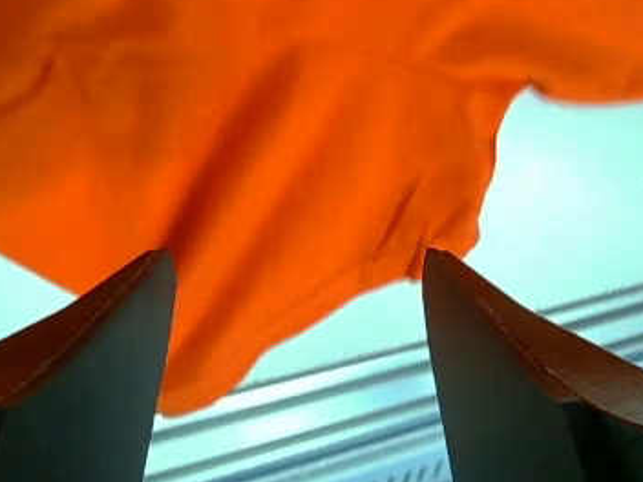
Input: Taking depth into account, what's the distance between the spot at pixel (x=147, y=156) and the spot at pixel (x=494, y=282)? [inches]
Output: 7.1 inches
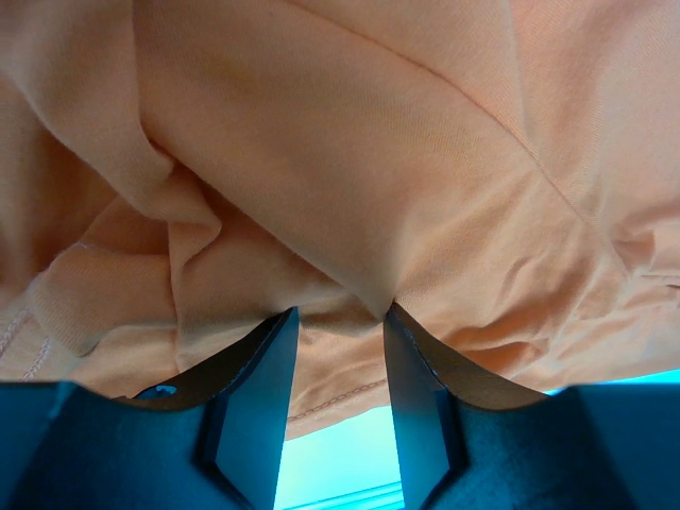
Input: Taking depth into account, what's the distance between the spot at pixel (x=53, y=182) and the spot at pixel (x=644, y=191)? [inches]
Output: 7.9 inches
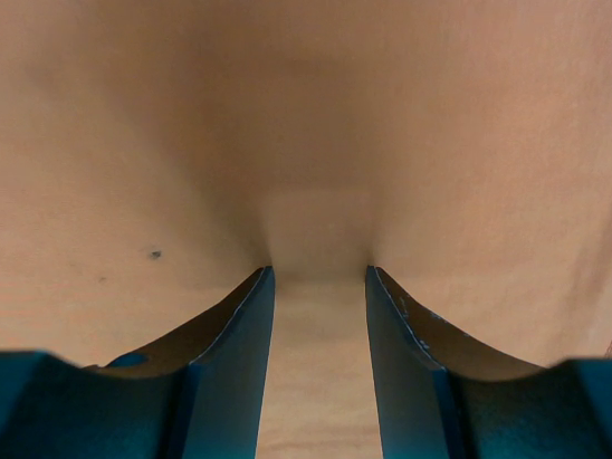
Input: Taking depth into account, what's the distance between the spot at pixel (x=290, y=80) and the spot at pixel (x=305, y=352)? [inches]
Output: 4.0 inches
